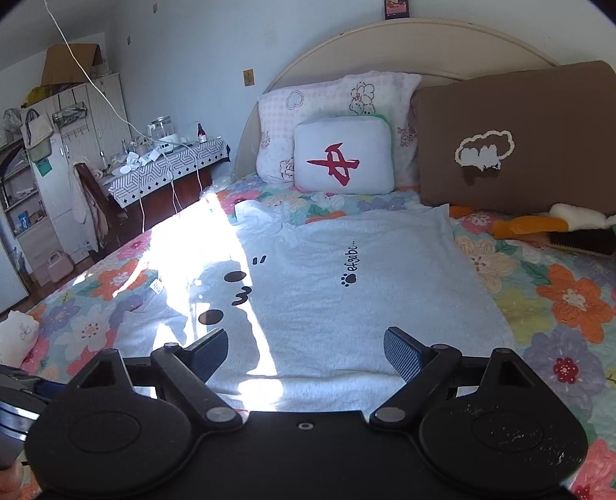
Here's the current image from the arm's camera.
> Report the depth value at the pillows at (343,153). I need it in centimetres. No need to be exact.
Around 80 centimetres.
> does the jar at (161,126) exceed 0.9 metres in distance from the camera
yes
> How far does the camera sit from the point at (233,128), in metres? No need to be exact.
Approximately 1.47 metres.
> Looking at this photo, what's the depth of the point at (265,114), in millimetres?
Around 1013 millimetres.
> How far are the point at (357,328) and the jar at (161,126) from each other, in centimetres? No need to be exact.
They're about 170 centimetres apart.
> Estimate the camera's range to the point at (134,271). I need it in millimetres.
It's roughly 700 millimetres from the lens.
